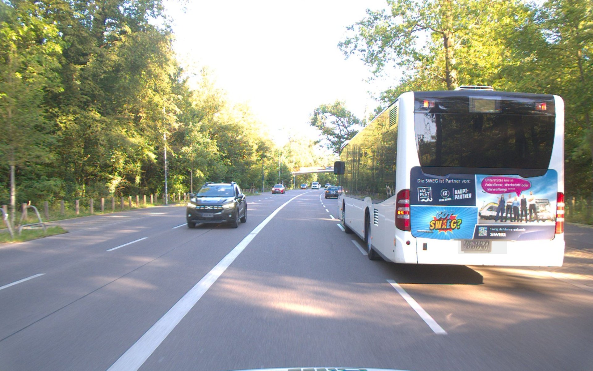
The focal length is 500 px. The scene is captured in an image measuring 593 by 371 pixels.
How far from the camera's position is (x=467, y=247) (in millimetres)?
6607

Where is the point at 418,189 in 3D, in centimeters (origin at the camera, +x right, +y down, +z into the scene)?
(157, 8, 663)

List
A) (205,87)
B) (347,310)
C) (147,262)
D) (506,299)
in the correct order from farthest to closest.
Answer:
1. (205,87)
2. (147,262)
3. (506,299)
4. (347,310)

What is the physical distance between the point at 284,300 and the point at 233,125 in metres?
63.5

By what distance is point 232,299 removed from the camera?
6932 millimetres

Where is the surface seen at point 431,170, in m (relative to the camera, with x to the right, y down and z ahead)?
(1.73, -0.15, 6.59)

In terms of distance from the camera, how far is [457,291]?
764 cm

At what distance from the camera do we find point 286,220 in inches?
891

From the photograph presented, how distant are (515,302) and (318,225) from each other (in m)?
13.1

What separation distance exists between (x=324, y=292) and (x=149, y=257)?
202 inches

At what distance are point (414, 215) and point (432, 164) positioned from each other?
700 millimetres

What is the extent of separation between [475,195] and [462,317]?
1512 millimetres

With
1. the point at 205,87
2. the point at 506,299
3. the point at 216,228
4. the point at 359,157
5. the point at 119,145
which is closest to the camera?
the point at 506,299

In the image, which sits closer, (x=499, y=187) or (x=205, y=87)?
(x=499, y=187)

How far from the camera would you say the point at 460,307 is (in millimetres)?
6570

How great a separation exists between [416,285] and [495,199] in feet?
6.74

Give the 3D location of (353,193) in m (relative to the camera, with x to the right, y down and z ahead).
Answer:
(1.48, 0.29, 14.19)

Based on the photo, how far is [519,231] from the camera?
6.62 meters

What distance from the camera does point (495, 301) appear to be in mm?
6943

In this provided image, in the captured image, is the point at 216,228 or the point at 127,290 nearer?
the point at 127,290

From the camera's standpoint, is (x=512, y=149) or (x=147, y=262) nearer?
(x=512, y=149)

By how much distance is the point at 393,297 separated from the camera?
280 inches

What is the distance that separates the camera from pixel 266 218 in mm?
23927
